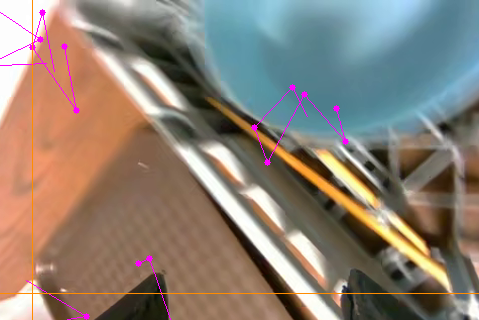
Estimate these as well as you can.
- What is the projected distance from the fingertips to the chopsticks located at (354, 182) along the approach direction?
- 13.8 cm
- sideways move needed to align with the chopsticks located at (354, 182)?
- right by 7.3 cm
